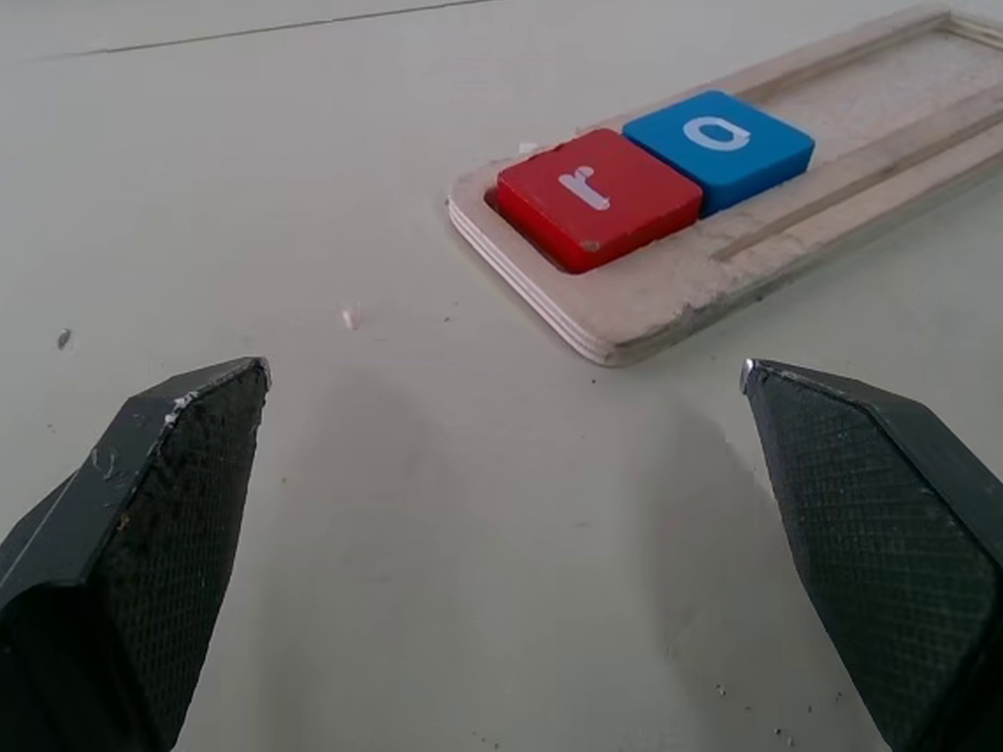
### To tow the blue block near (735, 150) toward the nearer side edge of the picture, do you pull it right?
yes

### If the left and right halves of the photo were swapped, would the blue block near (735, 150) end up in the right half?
no

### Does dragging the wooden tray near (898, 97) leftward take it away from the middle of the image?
no

